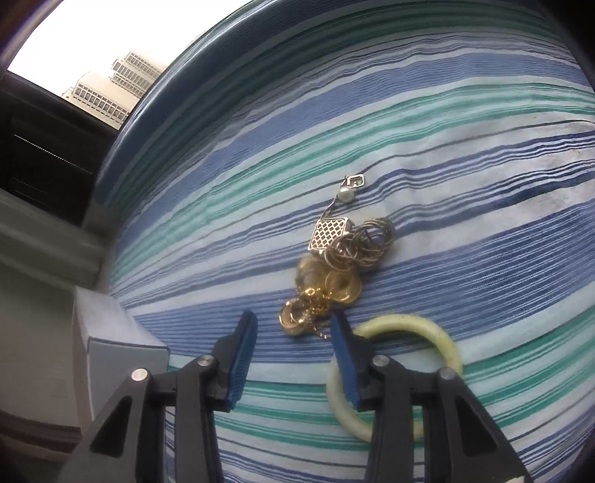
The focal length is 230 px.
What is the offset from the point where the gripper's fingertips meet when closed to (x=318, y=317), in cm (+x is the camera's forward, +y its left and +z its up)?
(0.1, -1.3, 0.0)

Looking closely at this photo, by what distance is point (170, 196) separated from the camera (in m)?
0.322

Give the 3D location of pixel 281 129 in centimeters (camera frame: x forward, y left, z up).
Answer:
(21.7, 1.3, 13.4)

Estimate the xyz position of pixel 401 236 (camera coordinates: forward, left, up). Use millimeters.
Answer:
(128, -66, 11)

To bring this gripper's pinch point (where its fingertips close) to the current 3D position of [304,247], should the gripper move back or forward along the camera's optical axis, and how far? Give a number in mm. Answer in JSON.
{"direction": "forward", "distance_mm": 28}

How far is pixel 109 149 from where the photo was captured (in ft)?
1.388

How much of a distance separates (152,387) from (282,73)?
1.214 feet

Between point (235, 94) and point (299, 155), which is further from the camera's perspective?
point (235, 94)

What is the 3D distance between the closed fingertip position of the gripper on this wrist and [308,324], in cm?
0.9

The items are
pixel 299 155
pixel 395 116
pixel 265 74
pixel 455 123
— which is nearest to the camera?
pixel 455 123

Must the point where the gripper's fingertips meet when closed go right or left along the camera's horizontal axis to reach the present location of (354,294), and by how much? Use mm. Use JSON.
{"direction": "right", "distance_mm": 33}

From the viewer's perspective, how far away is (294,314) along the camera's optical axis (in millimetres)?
136

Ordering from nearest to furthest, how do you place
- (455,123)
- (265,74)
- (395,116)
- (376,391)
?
(376,391), (455,123), (395,116), (265,74)

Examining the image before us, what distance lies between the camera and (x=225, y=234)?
0.679 ft

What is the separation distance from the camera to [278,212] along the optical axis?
180 mm

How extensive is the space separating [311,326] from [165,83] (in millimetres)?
429

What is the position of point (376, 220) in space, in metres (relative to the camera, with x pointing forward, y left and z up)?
(0.129, -0.049, 0.021)

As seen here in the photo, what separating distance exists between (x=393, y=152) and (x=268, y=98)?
0.687ft

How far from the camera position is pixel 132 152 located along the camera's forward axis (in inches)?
13.67

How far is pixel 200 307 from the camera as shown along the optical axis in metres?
0.196

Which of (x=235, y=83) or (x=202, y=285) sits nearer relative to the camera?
(x=202, y=285)

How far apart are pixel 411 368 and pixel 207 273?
18.4 centimetres

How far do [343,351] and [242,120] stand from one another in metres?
0.306

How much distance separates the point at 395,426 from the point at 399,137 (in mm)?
177

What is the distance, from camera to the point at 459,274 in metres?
0.104

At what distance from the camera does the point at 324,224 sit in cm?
14.1

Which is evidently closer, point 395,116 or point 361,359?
point 361,359
